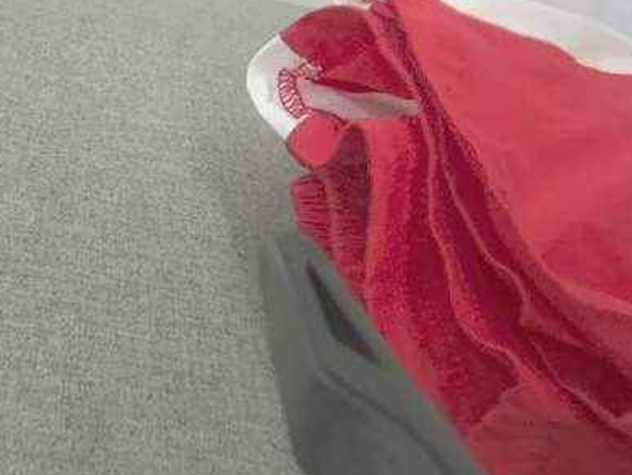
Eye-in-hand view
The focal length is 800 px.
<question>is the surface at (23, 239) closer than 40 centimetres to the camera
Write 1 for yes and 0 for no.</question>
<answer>1</answer>
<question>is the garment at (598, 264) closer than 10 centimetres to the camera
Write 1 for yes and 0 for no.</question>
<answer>0</answer>
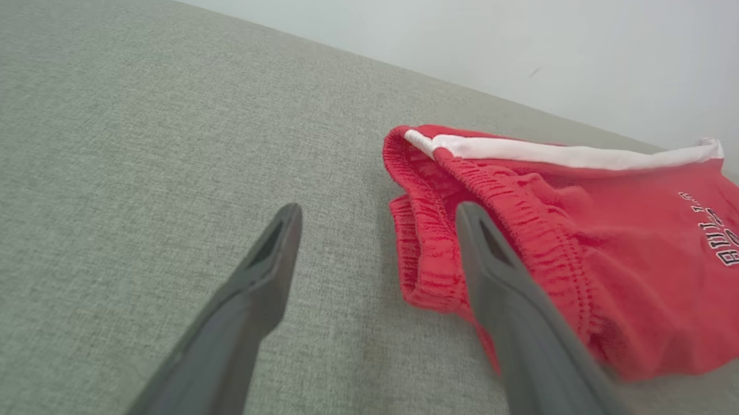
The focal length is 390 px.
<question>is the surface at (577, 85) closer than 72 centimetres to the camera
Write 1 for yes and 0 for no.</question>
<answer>1</answer>
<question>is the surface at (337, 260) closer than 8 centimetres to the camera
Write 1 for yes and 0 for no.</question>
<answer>0</answer>
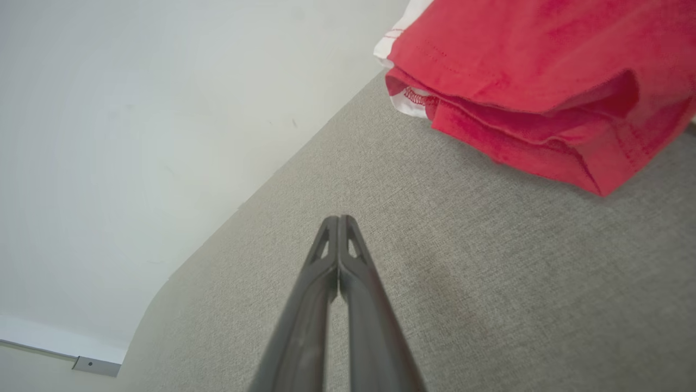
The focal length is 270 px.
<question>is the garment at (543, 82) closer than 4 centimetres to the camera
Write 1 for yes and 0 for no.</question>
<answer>0</answer>
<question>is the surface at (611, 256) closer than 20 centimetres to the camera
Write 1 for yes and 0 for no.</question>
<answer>1</answer>
